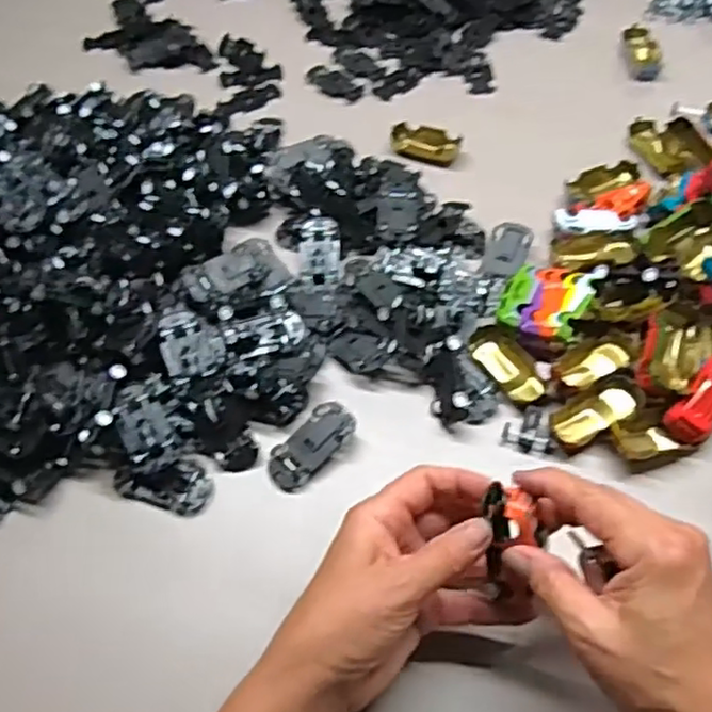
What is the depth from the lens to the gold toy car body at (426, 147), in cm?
65.1
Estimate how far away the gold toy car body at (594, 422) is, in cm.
48.1
